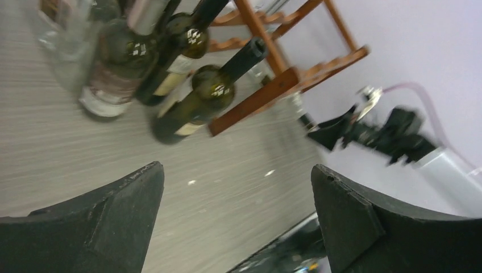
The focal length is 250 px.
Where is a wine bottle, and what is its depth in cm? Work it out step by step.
Position in the image: (185, 115)
Endpoints: (195, 73), (226, 107)
Span in the image = √((226 − 195)² + (107 − 73)²) = 46 px
Actual span ≈ 7.0 cm
Distance = focal length × actual span ÷ span in the image = 250 × 7.0 ÷ 46 = 38.0 cm
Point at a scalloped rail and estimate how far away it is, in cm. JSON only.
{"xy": [231, 19], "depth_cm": 55.4}
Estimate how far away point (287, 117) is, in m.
0.80
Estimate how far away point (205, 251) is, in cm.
47.7
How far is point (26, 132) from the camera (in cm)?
36.7
